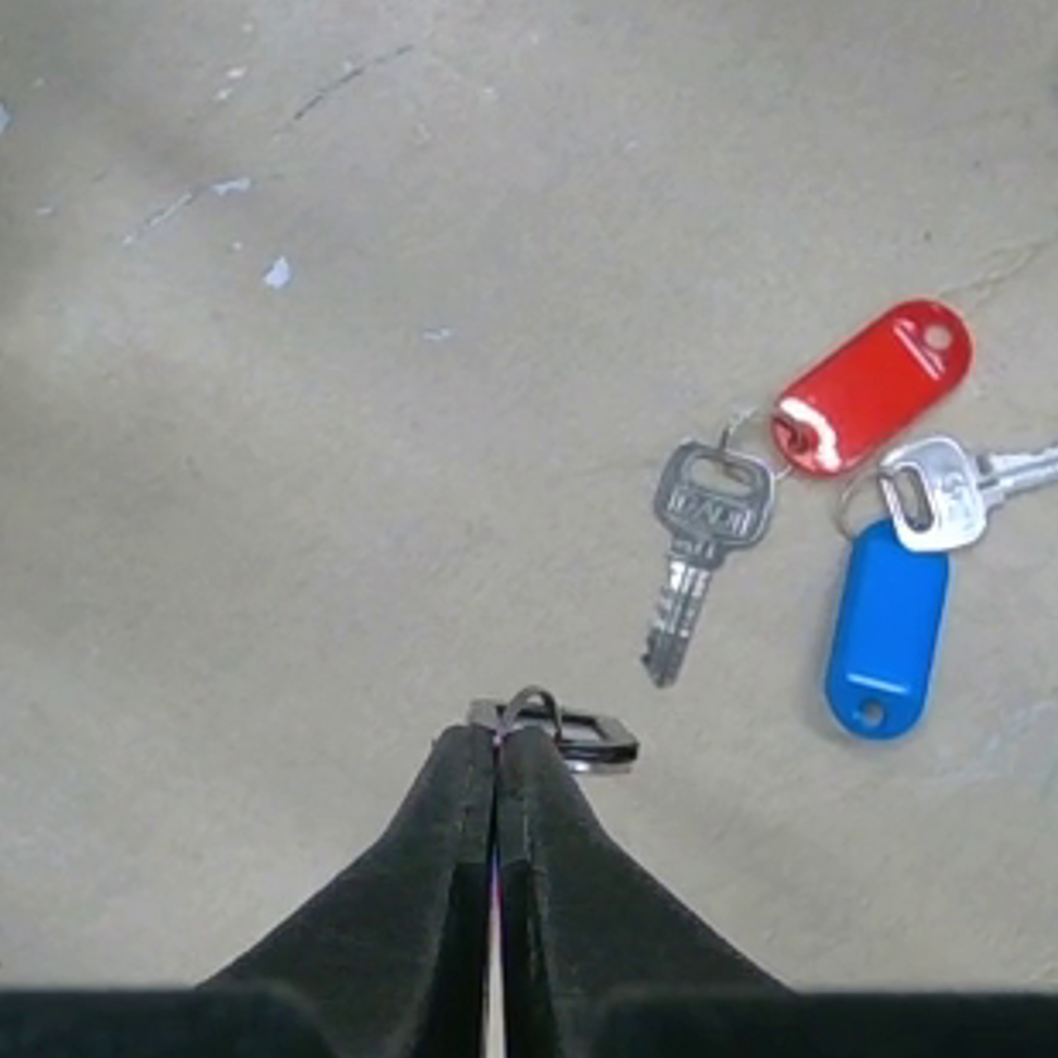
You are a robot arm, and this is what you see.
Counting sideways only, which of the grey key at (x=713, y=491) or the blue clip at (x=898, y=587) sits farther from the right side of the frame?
the grey key
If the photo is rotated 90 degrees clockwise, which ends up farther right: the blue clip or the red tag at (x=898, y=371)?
the red tag
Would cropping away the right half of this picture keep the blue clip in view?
no
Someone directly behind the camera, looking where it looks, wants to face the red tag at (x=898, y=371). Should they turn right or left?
right
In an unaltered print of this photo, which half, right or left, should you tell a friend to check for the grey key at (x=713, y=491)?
right
